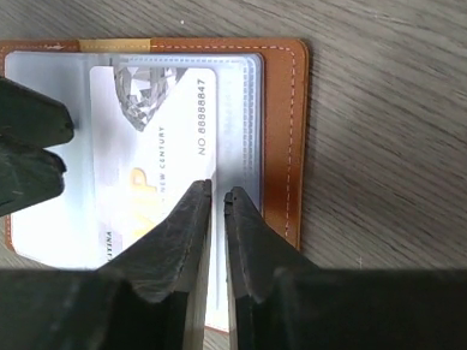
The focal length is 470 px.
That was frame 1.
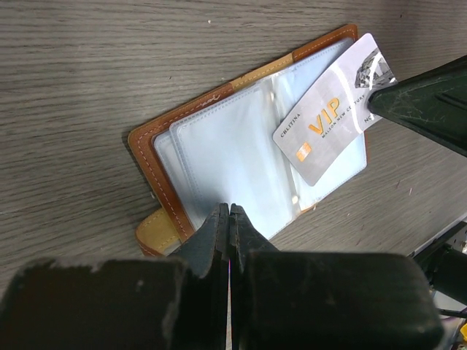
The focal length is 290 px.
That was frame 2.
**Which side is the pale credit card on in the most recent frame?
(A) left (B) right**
B

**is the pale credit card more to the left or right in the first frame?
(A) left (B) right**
A

